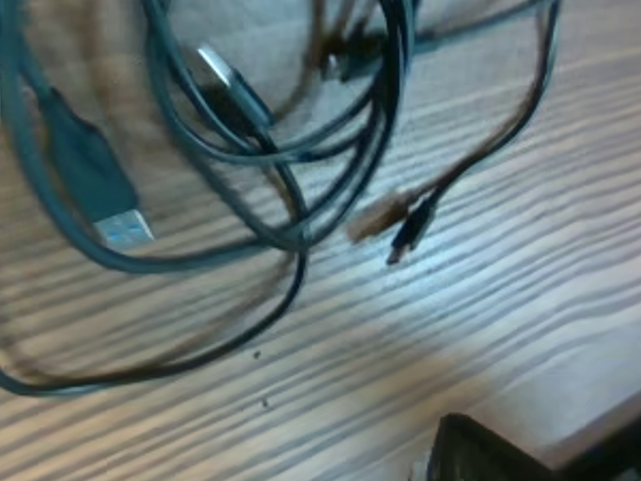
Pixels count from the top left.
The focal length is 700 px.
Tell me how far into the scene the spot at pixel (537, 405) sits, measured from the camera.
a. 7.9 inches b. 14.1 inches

b

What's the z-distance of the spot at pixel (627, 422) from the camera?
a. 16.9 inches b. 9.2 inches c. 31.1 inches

a

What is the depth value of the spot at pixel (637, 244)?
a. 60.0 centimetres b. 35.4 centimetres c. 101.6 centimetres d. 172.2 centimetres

b

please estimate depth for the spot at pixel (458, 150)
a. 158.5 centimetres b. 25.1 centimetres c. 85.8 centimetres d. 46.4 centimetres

b

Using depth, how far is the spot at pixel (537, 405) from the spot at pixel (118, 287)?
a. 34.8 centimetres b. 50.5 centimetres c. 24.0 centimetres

c

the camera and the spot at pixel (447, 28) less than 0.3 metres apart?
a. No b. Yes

b

